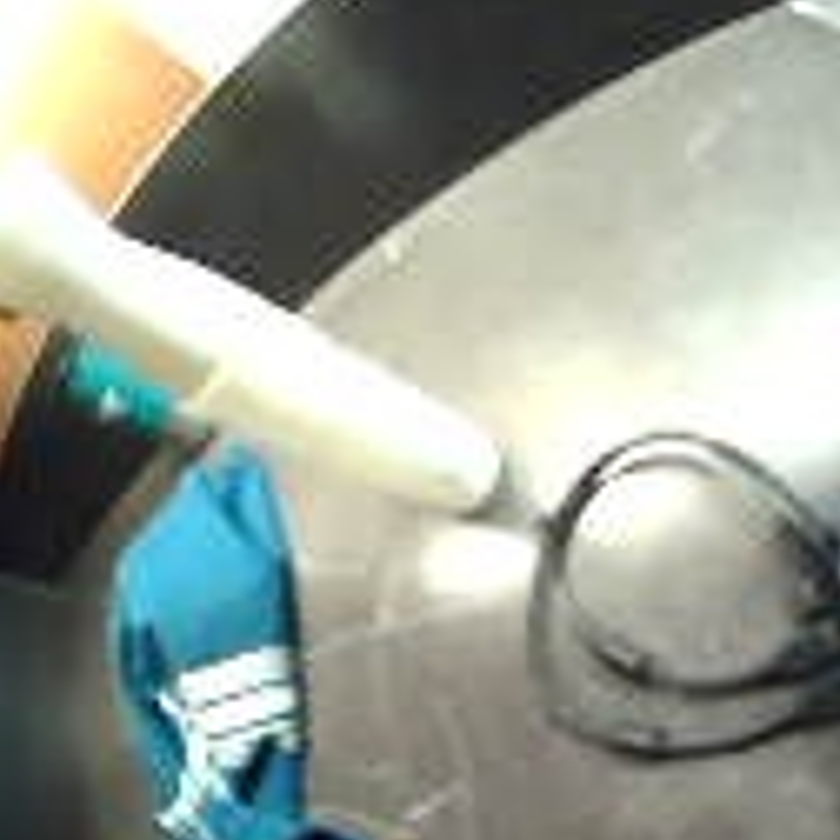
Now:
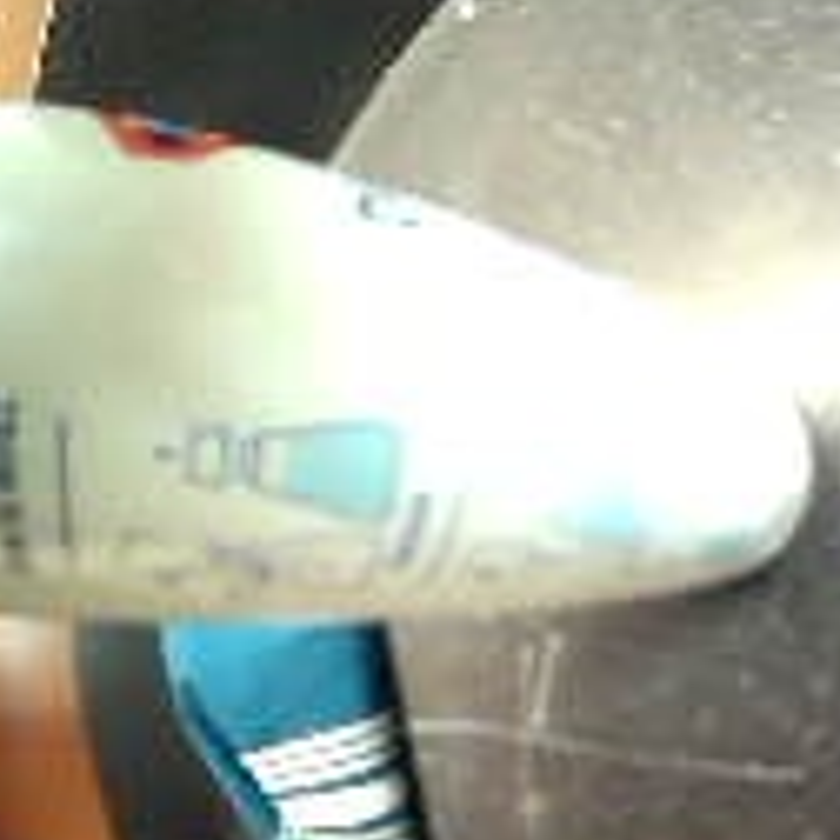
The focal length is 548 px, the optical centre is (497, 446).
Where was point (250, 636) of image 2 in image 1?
[202, 591]
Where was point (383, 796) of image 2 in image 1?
[280, 701]
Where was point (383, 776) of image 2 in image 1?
[281, 687]
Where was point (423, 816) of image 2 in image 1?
[306, 719]
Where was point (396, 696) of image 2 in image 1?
[297, 638]
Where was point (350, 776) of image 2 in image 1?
[257, 686]
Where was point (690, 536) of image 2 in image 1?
[444, 461]
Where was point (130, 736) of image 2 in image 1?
out of view
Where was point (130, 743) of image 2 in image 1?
out of view
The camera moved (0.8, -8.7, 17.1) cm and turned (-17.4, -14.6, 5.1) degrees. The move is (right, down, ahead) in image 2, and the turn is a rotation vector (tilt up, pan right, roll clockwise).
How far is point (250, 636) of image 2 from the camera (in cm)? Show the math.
In image 1: (202, 591)
Lens distortion: too large to triangulate
Depth ~ 24.1 cm
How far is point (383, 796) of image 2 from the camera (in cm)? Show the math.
In image 1: (280, 701)
Lens distortion: too large to triangulate
Depth ~ 21.0 cm
